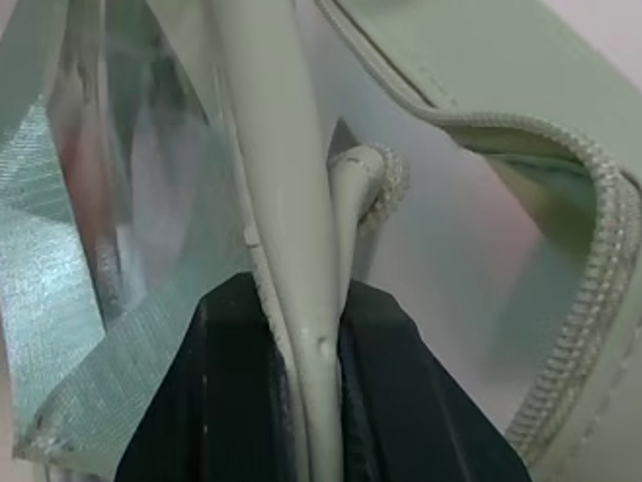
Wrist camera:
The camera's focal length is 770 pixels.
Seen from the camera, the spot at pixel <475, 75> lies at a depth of 11 cm.
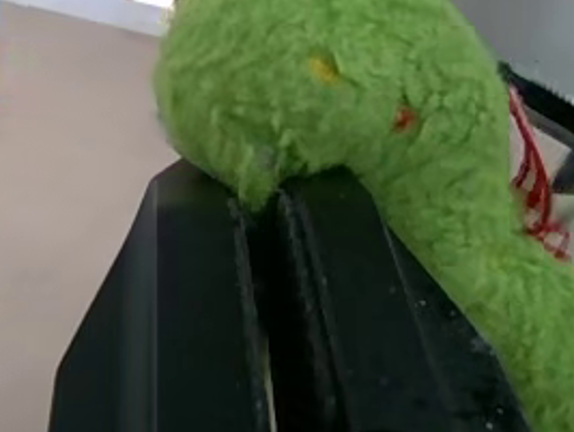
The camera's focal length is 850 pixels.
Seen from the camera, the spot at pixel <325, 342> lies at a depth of 7 cm.
